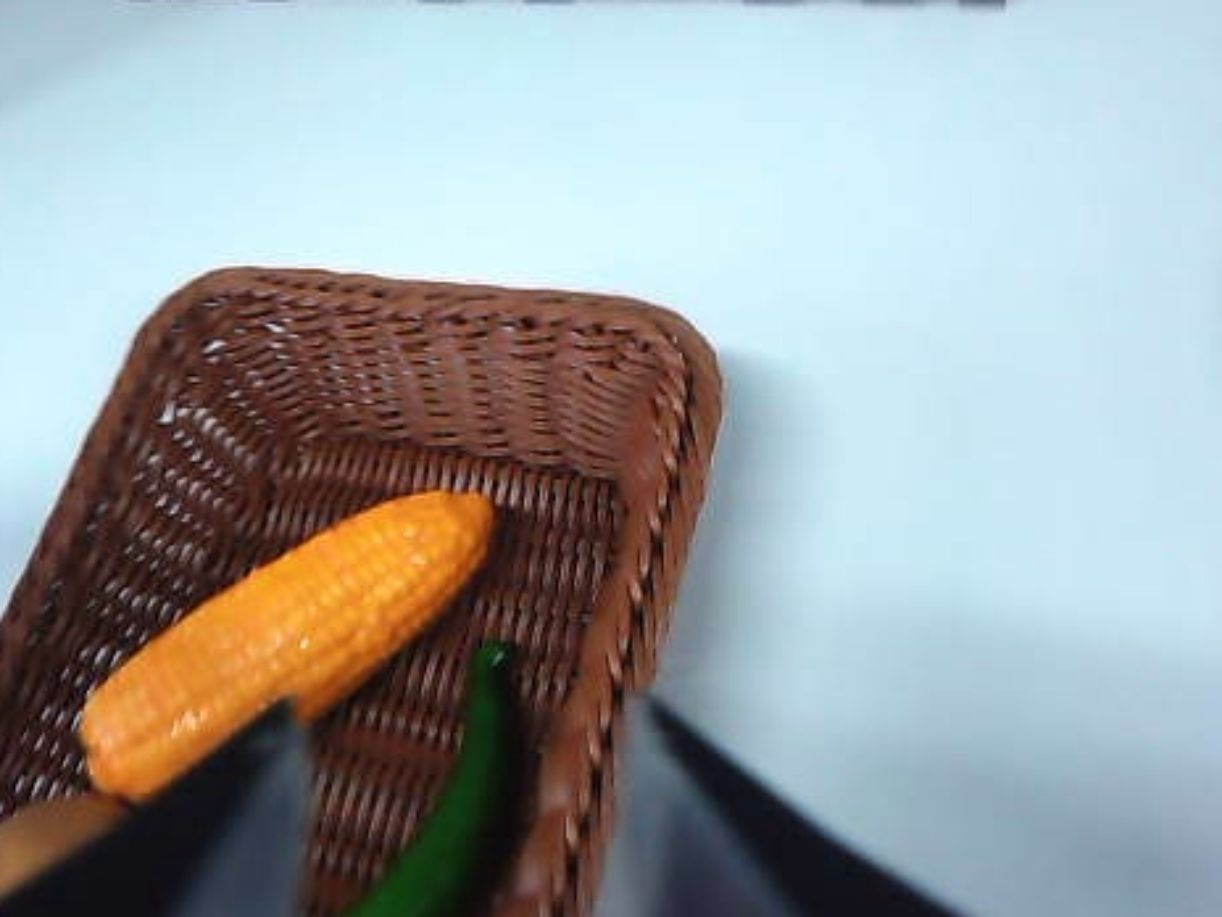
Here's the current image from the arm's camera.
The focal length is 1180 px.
Does the left side of the frame lie nearer to the corn than the right side does?
yes
Which of the image's two halves, right or left, should you print if you want the corn in the print?
left
